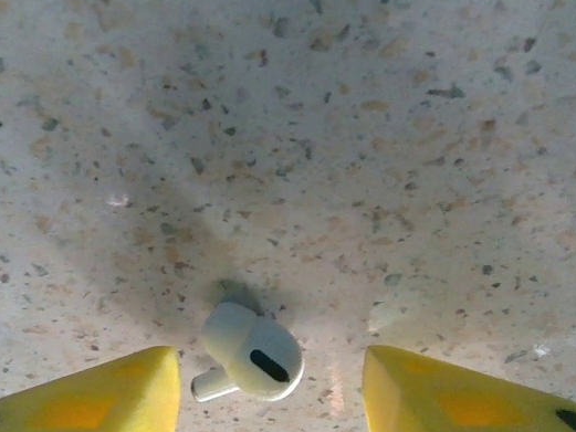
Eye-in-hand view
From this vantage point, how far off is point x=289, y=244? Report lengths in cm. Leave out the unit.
8

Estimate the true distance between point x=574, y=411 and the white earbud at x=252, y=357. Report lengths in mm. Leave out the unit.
53

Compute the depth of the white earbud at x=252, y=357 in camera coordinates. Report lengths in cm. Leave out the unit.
9

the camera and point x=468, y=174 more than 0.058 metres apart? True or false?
true

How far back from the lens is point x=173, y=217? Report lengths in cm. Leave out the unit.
8

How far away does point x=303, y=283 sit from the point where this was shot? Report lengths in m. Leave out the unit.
0.09

